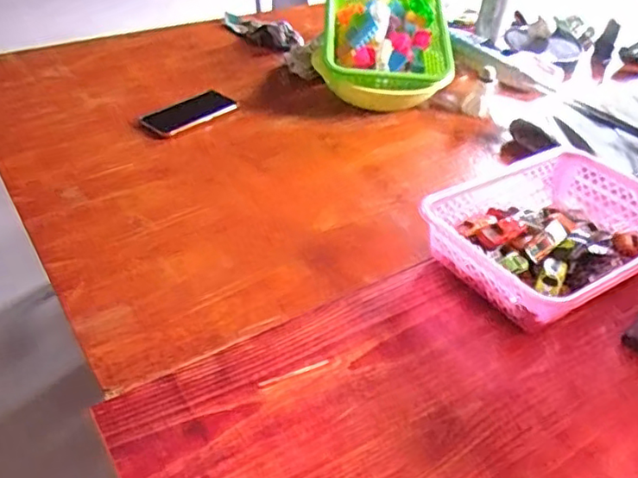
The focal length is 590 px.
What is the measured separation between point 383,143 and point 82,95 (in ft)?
1.83

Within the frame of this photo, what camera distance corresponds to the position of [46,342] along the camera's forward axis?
124.0 centimetres

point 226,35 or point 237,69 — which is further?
point 226,35

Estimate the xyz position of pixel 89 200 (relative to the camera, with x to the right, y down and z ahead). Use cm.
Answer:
(-31.7, -5.3, 80.2)

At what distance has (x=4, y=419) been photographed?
1142 mm

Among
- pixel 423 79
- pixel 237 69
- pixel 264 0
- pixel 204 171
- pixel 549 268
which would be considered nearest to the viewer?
pixel 549 268

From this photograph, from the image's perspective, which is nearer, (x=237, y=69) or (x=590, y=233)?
(x=590, y=233)

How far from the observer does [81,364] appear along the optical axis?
3.901 feet

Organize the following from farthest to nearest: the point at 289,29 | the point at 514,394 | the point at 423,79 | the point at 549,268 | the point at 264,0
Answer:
1. the point at 264,0
2. the point at 289,29
3. the point at 423,79
4. the point at 549,268
5. the point at 514,394

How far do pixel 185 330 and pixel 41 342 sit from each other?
0.76 metres

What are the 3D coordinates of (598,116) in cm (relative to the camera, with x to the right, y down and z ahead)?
(48.4, -21.2, 106.4)

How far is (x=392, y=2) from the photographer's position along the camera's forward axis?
120.5 centimetres

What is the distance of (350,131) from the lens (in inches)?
40.53

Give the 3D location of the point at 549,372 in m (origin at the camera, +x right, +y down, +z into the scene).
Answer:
(0.240, 0.140, 0.636)

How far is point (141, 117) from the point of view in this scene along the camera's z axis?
997 mm

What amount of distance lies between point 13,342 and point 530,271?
42.26 inches

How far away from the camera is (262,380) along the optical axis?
59.6 centimetres

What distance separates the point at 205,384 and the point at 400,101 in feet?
2.15

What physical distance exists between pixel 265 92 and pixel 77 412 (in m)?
0.72

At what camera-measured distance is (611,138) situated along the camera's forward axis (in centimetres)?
101.6

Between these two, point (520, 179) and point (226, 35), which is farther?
point (226, 35)

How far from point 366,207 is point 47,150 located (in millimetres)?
496

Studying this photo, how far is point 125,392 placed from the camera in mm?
572
